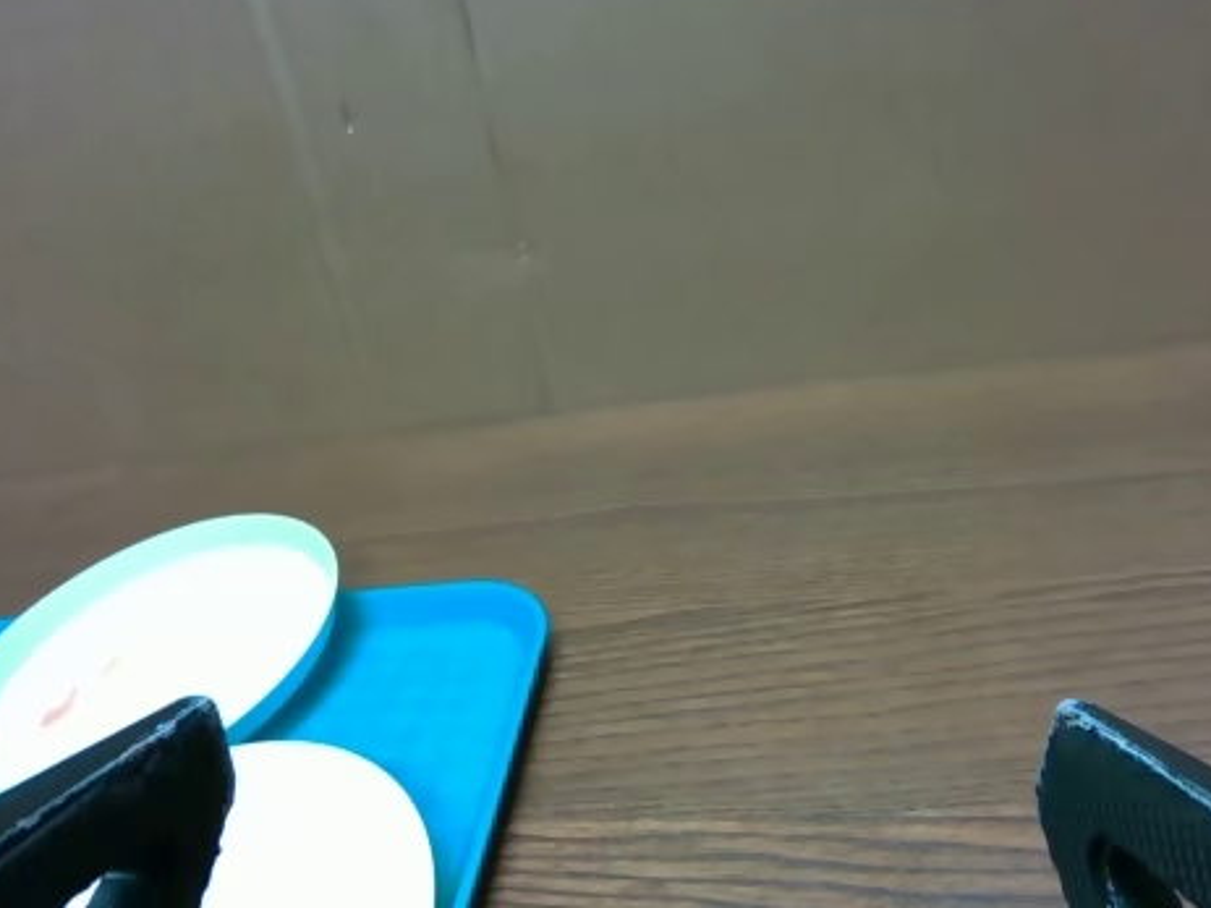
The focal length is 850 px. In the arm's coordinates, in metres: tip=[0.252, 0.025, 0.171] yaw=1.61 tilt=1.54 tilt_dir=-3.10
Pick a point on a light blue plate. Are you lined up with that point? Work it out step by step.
Light blue plate: pixel (129, 652)
Going straight down, the gripper lands: below the picture
Error right in the picture ≈ -0.298 m
Error up in the picture ≈ 0.273 m
Picture right, in the arm's axes = (cos(yaw), sin(yaw)) = (cos(1.61), sin(1.61)) = (-0.039, 0.999)
Picture up, in the arm's axes = (-sin(yaw), cos(yaw)) = (-0.999, -0.039)
Move = error right * picture right + error up * picture up = -0.298 * (-0.039, 0.999) + 0.273 * (-0.999, -0.039) = (-0.261, -0.308) m
New position = tip + move = (0.252, 0.025) + (-0.261, -0.308) = (-0.009, -0.283) m
Length of the move = sqrt((-0.261)^2 + (-0.308)^2) = 0.404 m
Lined up (within 0.02 m)? 0.404 >= 0.02, so no
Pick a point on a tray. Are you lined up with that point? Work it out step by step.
Tray: pixel (469, 686)
Going straight down, the gripper lands: below the picture
Error right in the picture ≈ -0.107 m
Error up in the picture ≈ 0.223 m
Picture right, in the arm's axes = (cos(yaw), sin(yaw)) = (cos(1.61), sin(1.61)) = (-0.039, 0.999)
Picture up, in the arm's axes = (-sin(yaw), cos(yaw)) = (-0.999, -0.039)
Move = error right * picture right + error up * picture up = -0.107 * (-0.039, 0.999) + 0.223 * (-0.999, -0.039) = (-0.219, -0.116) m
New position = tip + move = (0.252, 0.025) + (-0.219, -0.116) = (0.033, -0.091) m
Length of the move = sqrt((-0.219)^2 + (-0.116)^2) = 0.248 m
Lined up (within 0.02 m)? 0.248 >= 0.02, so no
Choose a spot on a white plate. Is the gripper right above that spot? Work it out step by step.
White plate: pixel (325, 825)
Going straight down, the gripper lands: below the picture
Error right in the picture ≈ -0.145 m
Error up in the picture ≈ 0.146 m
Picture right, in the arm's axes = (cos(yaw), sin(yaw)) = (cos(1.61), sin(1.61)) = (-0.039, 0.999)
Picture up, in the arm's axes = (-sin(yaw), cos(yaw)) = (-0.999, -0.039)
Move = error right * picture right + error up * picture up = -0.145 * (-0.039, 0.999) + 0.146 * (-0.999, -0.039) = (-0.140, -0.151) m
New position = tip + move = (0.252, 0.025) + (-0.140, -0.151) = (0.112, -0.126) m
Length of the move = sqrt((-0.140)^2 + (-0.151)^2) = 0.206 m
Lined up (within 0.02 m)? 0.206 >= 0.02, so no
